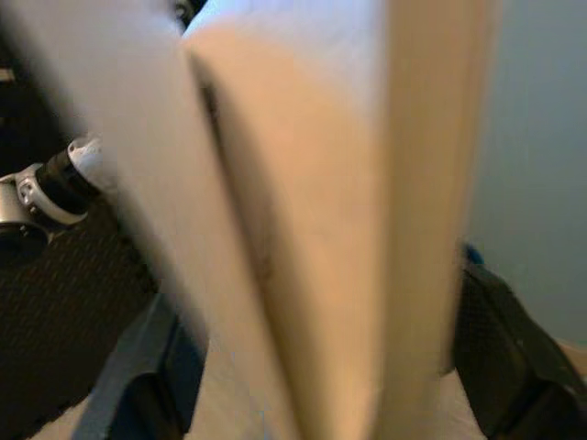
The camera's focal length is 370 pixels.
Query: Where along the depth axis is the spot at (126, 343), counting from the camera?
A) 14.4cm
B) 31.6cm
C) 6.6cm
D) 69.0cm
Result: C
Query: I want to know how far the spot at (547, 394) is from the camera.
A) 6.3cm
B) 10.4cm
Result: A
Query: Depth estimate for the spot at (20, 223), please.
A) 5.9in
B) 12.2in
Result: B
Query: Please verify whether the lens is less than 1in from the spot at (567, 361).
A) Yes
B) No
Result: B
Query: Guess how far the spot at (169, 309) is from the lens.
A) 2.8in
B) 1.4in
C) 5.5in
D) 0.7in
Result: A
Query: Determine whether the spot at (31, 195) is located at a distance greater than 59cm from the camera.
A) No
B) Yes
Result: A
